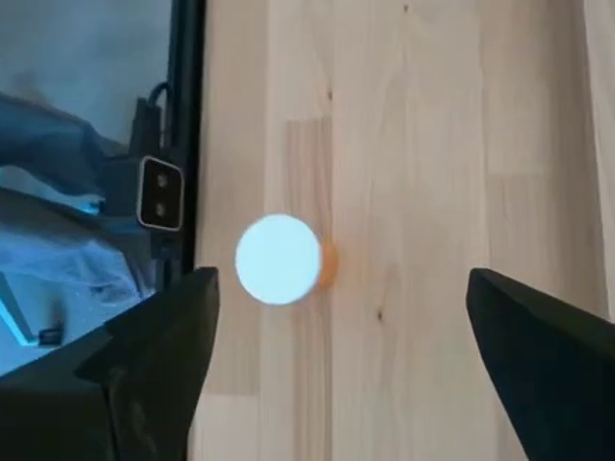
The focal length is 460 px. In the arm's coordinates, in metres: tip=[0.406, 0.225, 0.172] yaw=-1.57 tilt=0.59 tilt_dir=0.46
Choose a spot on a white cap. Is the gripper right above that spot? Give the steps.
White cap: at (278, 248)
Spot straight below the gripper: (412, 284)
Error right in the image ≈ -0.062 m
Error up in the image ≈ 0.017 m
Image right, in the arm's axes = (cos(yaw), sin(yaw)) = (cos(-1.57), sin(-1.57)) = (0.001, -1.000)
Image up, in the arm's axes = (-sin(yaw), cos(yaw)) = (1.000, 0.001)
Move = error right × image right + error up × image up = -0.062 × (0.001, -1.000) + 0.017 × (1.000, 0.001) = (0.017, 0.062) m
Target = tip + move = (0.406, 0.225) + (0.017, 0.062) = (0.423, 0.287) m
Length of the move = √(0.017² + 0.062²) = 0.064 m
Lined up (within 0.02 m)? 0.064 ≥ 0.02, so no
